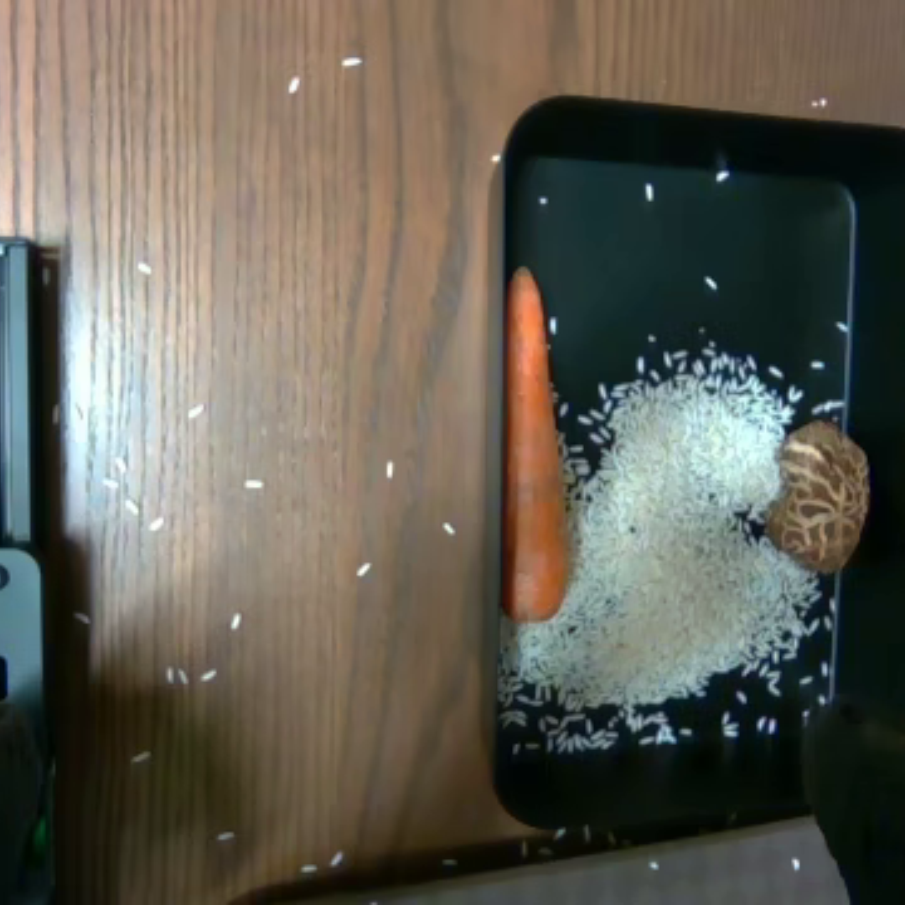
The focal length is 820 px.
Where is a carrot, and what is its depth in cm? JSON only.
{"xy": [536, 531], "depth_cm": 30.9}
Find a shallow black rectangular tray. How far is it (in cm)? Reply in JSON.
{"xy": [810, 230], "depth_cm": 35.1}
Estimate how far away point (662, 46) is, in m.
0.333
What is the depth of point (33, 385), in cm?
28.2
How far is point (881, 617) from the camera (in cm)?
35.6
